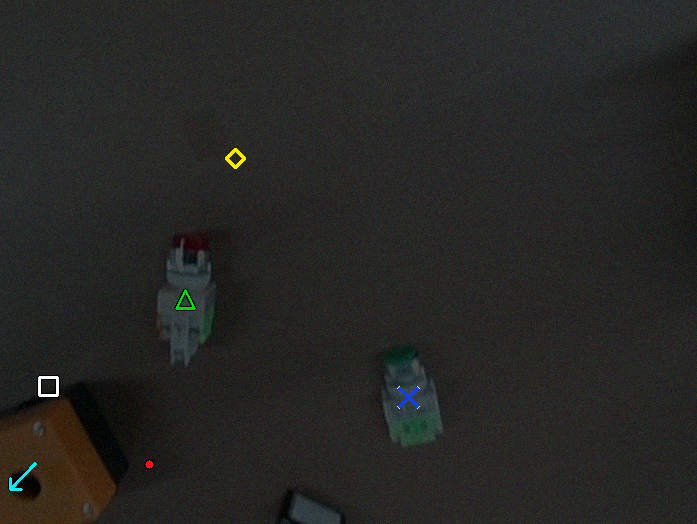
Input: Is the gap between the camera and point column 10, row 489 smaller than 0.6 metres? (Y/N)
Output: Y
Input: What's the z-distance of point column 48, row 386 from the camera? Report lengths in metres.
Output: Approx. 0.492 metres
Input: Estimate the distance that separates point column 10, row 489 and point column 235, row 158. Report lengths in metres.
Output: Approx. 0.258 metres
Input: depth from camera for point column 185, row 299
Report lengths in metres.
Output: Approx. 0.442 metres
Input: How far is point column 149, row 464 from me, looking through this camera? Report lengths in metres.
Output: Approx. 0.506 metres
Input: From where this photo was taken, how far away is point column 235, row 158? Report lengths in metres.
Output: Approx. 0.454 metres
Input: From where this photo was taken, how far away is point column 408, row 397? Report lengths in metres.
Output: Approx. 0.461 metres
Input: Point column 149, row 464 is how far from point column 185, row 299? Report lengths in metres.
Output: Approx. 0.147 metres
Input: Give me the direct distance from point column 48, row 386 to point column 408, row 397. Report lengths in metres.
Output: Approx. 0.256 metres
